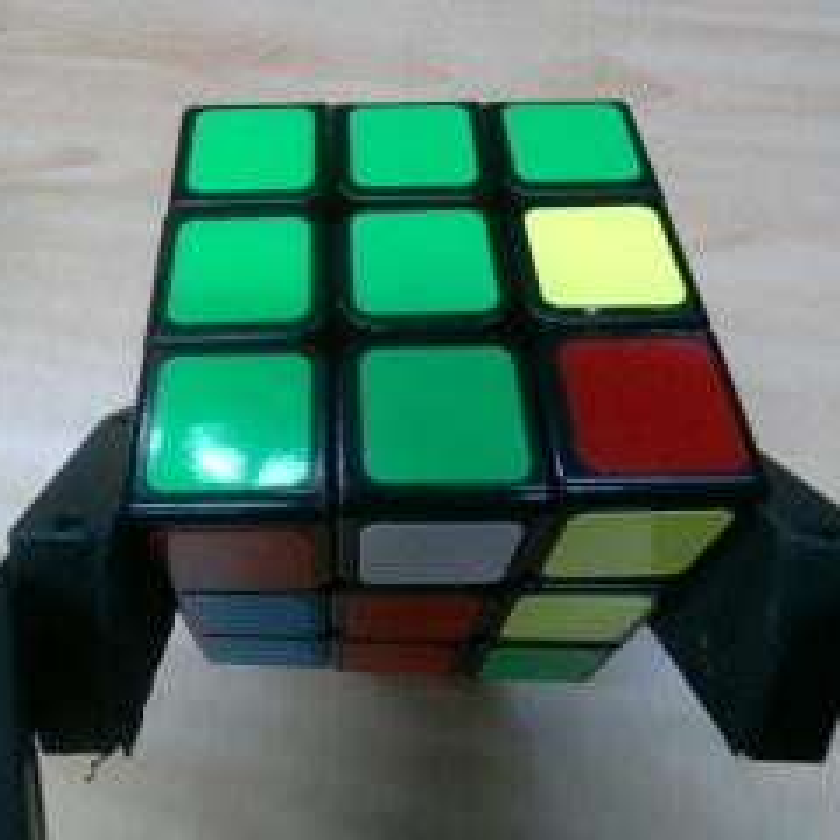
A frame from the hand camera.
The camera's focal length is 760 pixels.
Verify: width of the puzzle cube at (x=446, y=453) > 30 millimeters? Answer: Yep
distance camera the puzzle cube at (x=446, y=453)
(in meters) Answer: The depth of the puzzle cube at (x=446, y=453) is 0.066 meters.
